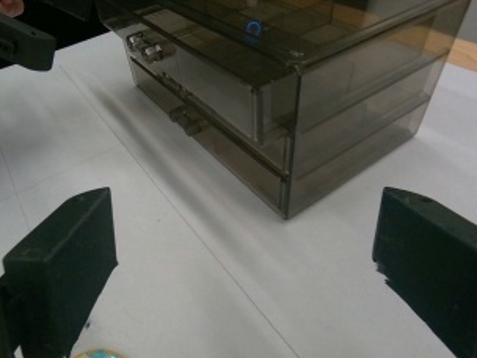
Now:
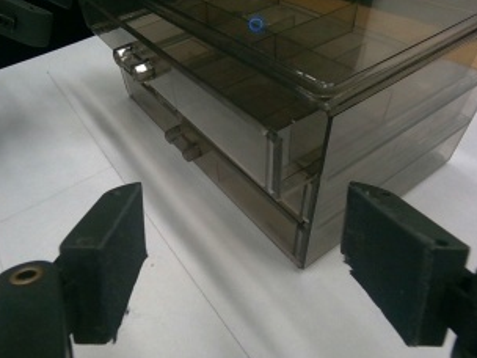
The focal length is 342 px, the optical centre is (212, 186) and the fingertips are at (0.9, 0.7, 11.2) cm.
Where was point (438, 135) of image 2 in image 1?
[401, 108]
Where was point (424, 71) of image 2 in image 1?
[377, 47]
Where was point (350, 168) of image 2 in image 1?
[321, 126]
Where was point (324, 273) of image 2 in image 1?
[306, 224]
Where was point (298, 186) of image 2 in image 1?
[279, 140]
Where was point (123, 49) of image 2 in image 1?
[134, 36]
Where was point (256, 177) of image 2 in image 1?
[245, 130]
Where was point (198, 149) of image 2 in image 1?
[198, 126]
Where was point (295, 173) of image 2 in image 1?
[276, 128]
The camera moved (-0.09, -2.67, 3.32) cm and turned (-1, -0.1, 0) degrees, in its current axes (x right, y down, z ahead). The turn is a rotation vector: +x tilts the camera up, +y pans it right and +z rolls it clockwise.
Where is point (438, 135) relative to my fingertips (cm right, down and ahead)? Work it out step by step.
Match in image 1: (401, 108)
Lens distortion: small
Corrected for the turn = (401, 108) rotated by (1, 0.1, 0) degrees = (403, 102)
Disparity in x = 403 - 438 = -35 px
Pixels from centre = 403 - 212 = 191 px
Depth = (focal length * move right - pixels from centre * move ahead) / disparity = (342 * (-0.09) - 191 * 3.32) / (-35) = (-30.78 - 634.12) / (-35) = -664.9 / (-35) = 19.0 cm
Right of the camera = (x - centre x) * depth / focal length = (438 - 212) * 19.0 / 342 = 12.6 cm
Down from the camera = (y - centre y) * depth / focal length = (135 - 186) * 19.0 / 342 = -2.8 cm
Offset = (right, down, depth) - fingertips = (12.6, -2.8, 19.0) - (0.9, 0.7, 11.2) = (11.7, -3.5, 7.8) cm
Would the fingertips close on that exact spot? no
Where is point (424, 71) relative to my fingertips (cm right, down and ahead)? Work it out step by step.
Match in image 1: (377, 47)
Lens distortion: small
Corrected for the turn = (377, 47) rotated by (1, 0.1, 0) degrees = (379, 40)
Disparity in x = 379 - 424 = -45 px
Pixels from centre = 379 - 212 = 167 px
Depth = (focal length * move right - pixels from centre * move ahead) / disparity = (342 * (-0.09) - 167 * 3.32) / (-45) = (-30.78 - 554.44) / (-45) = -585.22 / (-45) = 13.0 cm
Right of the camera = (x - centre x) * depth / focal length = (424 - 212) * 13.0 / 342 = 8.1 cm
Down from the camera = (y - centre y) * depth / focal length = (71 - 186) * 13.0 / 342 = -4.4 cm
Offset = (right, down, depth) - fingertips = (8.1, -4.4, 13.0) - (0.9, 0.7, 11.2) = (7.2, -5.1, 1.8) cm
Would the fingertips close on that exact spot? no
